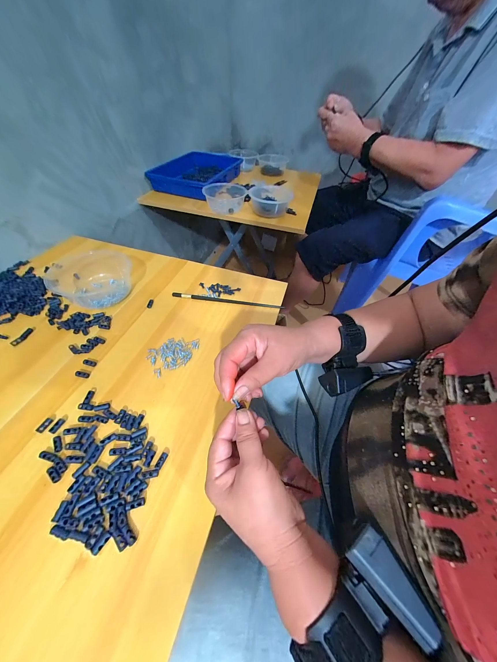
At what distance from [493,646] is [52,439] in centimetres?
40.2

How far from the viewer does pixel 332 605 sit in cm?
15.2

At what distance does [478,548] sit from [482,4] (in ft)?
2.756

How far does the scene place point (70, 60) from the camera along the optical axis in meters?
0.488

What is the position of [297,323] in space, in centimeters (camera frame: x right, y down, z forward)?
(24.4, -3.8, 111.8)

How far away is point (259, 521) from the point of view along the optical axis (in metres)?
0.173

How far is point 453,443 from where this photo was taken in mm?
161

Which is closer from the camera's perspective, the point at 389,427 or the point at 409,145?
the point at 389,427

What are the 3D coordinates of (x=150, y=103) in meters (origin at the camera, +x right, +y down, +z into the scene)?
(-0.345, -0.801, 0.785)

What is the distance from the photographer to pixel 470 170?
55.1cm

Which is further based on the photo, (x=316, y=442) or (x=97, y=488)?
(x=316, y=442)

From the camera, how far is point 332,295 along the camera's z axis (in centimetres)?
128.5

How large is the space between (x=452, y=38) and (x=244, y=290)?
2.208ft

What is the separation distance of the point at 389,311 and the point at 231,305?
0.901 ft

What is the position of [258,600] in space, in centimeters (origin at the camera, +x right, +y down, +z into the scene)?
(1.0, 28.9, 23.9)

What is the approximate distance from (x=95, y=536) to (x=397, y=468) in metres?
0.295

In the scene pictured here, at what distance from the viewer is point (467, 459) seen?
0.149 metres

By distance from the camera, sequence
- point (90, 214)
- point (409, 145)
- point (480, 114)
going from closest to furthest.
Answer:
1. point (480, 114)
2. point (409, 145)
3. point (90, 214)

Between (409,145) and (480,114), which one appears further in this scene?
(409,145)

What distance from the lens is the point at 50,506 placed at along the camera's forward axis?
0.772 feet

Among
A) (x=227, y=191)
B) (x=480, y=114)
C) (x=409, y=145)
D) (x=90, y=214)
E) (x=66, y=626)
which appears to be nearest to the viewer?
(x=66, y=626)

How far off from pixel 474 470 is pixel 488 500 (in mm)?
16

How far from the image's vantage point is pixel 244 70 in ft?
2.766
